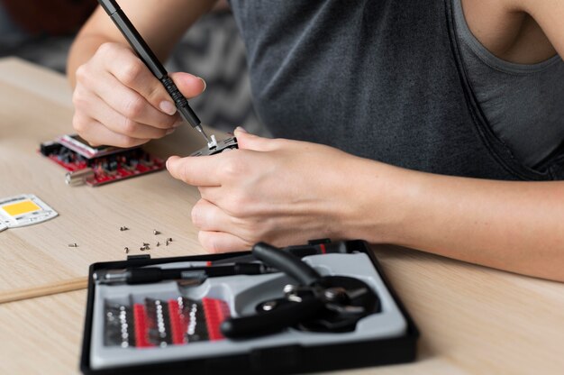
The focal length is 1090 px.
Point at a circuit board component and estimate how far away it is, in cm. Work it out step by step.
Location: (98, 161)
Edge pixels: (40, 151), (163, 169)
Size in the image = √((163 - 40)² + (169 - 151)²) = 124 px
Actual size ≈ 10.4 cm
Distance from the camera = focal length · actual size / size in the image = 1090 · 10.4 / 124 = 91.4 cm
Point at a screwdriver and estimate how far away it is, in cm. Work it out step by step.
Location: (177, 274)
Edge pixels: (95, 278), (277, 270)
Size in the image = √((277 - 95)² + (278 - 270)²) = 182 px
Actual size ≈ 11.6 cm
Distance from the camera = focal length · actual size / size in the image = 1090 · 11.6 / 182 = 69.5 cm
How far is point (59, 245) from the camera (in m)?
0.775
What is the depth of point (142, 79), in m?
0.849
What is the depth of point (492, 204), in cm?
73.0
